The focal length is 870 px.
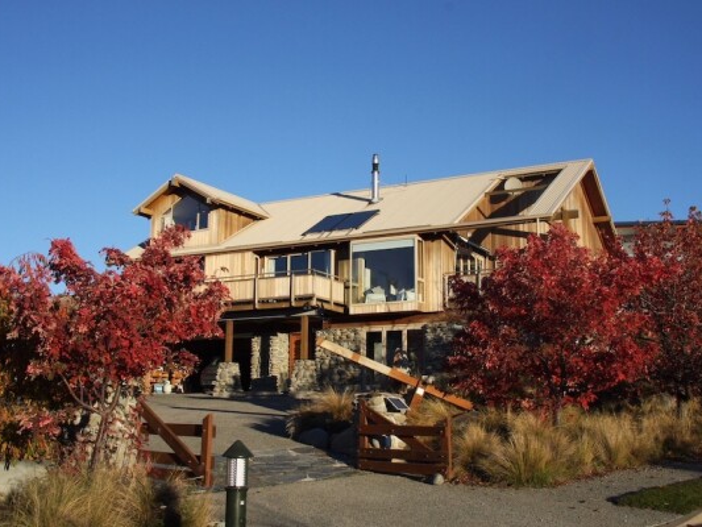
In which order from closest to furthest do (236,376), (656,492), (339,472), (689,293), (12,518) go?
1. (12,518)
2. (656,492)
3. (339,472)
4. (689,293)
5. (236,376)

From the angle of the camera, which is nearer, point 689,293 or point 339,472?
point 339,472

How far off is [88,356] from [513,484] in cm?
647

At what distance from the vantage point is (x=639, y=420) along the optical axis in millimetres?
16616

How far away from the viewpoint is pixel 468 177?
33525 millimetres

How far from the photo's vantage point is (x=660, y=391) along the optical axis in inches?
718

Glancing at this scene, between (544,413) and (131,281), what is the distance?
26.4 ft

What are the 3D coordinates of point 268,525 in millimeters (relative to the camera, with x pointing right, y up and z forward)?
(-1016, -3204, 10643)

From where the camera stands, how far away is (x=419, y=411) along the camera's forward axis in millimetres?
17308

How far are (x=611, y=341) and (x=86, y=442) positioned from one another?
352 inches

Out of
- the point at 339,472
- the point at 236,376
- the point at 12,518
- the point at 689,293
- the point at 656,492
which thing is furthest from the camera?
the point at 236,376

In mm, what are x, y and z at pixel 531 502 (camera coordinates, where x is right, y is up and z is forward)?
(2496, -3307, 11954)

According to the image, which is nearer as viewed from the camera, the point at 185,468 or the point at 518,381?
the point at 185,468

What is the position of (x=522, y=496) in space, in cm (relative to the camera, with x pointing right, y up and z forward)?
(245, -333, 1239)

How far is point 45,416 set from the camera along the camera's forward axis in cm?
1125

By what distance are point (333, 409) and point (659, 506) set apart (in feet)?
26.0

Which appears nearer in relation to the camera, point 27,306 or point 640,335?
point 27,306

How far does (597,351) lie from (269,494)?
648cm

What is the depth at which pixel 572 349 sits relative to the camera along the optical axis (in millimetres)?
15485

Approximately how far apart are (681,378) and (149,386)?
34.8 feet

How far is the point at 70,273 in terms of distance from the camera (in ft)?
38.5

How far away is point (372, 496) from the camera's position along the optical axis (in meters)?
12.7

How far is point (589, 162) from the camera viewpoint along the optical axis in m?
31.1
